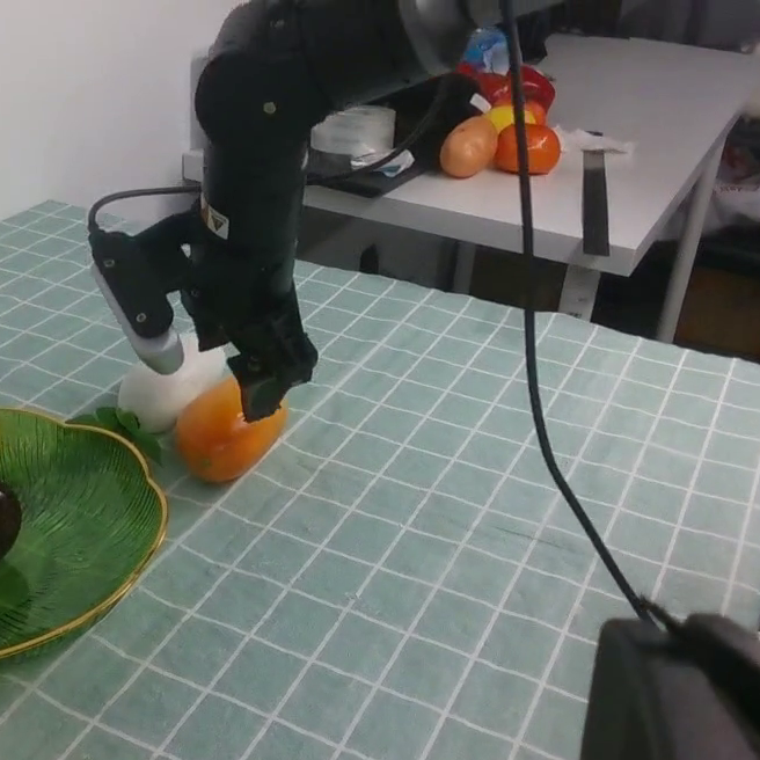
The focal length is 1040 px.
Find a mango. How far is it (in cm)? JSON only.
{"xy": [217, 435], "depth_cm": 69.7}
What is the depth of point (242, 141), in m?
0.538
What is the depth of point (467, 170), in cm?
131.2
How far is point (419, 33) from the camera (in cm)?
48.0
